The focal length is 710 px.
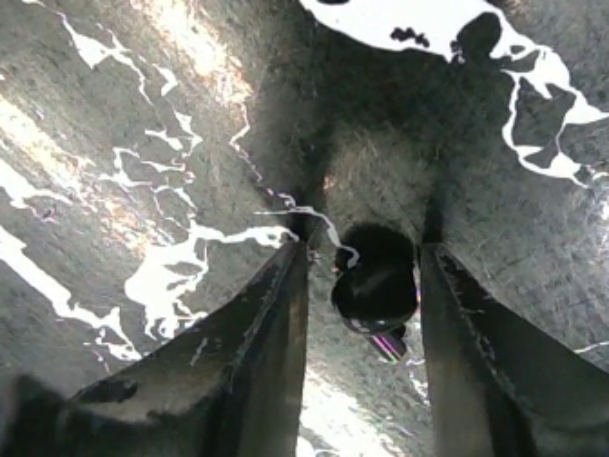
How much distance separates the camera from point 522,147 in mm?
131

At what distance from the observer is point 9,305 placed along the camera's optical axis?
0.170 m

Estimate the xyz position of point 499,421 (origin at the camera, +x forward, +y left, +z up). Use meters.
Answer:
(0.061, -0.017, -0.016)

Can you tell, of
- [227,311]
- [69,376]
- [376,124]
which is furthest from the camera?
[69,376]

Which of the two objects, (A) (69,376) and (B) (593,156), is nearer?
(B) (593,156)

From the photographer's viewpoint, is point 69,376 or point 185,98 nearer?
point 185,98

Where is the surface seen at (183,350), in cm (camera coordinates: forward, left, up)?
(9.3, 1.5, -1.5)

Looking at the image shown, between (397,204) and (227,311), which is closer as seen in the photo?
(227,311)

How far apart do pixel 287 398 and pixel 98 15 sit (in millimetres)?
71

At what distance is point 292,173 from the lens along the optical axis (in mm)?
139

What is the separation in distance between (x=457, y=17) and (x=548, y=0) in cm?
1.5

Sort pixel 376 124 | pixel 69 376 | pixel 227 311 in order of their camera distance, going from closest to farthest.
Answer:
1. pixel 227 311
2. pixel 376 124
3. pixel 69 376

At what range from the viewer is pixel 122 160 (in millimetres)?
141

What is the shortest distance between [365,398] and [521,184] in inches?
2.92

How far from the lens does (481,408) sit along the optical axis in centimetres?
7.1

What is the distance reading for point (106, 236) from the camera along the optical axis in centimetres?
15.4

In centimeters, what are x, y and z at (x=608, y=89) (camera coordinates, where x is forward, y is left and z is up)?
(12.1, -5.4, 2.5)

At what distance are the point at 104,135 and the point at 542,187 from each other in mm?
85

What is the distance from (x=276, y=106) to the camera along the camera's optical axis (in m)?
0.130

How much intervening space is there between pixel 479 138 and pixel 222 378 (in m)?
0.072

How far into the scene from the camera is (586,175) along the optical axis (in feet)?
0.438

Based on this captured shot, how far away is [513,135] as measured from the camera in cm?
12.9

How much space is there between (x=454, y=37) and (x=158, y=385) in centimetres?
7.4
